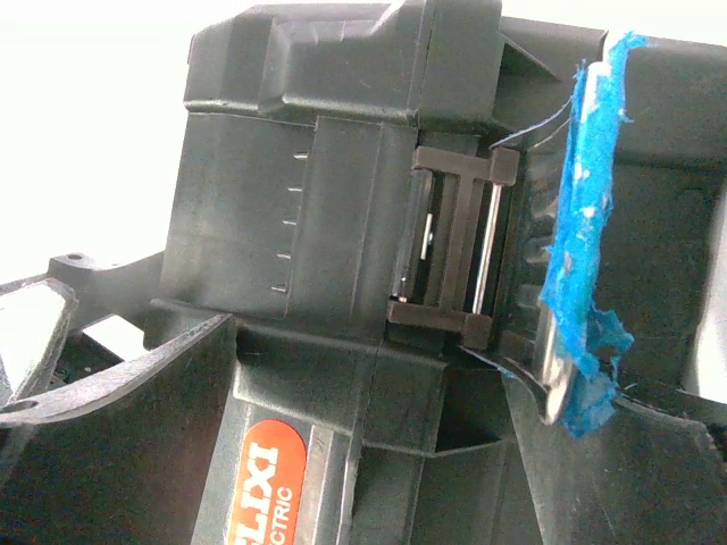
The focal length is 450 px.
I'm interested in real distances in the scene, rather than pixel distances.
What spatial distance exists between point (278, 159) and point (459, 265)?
0.234ft

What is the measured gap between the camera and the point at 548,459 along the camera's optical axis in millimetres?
106

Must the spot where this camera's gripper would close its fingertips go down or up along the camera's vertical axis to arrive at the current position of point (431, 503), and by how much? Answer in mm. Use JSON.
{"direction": "down", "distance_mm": 66}

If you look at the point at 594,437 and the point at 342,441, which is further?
the point at 342,441

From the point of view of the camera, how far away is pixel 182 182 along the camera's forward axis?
0.161 m

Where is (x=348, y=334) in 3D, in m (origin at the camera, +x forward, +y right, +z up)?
(0.145, -0.008, -0.022)

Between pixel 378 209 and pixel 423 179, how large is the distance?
17 mm

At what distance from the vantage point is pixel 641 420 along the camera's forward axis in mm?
69

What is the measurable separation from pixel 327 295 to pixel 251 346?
31 mm

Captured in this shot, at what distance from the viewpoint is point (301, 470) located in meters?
0.159

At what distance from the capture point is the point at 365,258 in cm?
14.3

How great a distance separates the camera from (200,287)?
15.8cm

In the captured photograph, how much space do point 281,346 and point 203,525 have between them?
87 mm

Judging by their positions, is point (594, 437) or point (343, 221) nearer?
point (594, 437)

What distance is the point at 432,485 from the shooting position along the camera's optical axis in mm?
153

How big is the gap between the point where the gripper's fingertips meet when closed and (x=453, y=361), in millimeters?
32

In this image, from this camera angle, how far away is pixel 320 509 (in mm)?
156

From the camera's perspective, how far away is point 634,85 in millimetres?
146

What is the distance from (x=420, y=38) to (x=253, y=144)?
0.065m

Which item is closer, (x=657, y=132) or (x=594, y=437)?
(x=594, y=437)

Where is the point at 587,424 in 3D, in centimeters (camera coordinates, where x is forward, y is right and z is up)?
(8.4, 4.2, -3.0)

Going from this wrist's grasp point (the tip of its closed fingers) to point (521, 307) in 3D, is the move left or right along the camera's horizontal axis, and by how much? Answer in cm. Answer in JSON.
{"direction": "right", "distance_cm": 4.6}

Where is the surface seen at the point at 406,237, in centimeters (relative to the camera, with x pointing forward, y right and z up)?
(14.0, 1.1, 0.9)

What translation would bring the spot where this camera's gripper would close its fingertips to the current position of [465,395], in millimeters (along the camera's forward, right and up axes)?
(5, 34, -28)

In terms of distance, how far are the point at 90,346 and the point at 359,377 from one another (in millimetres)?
106
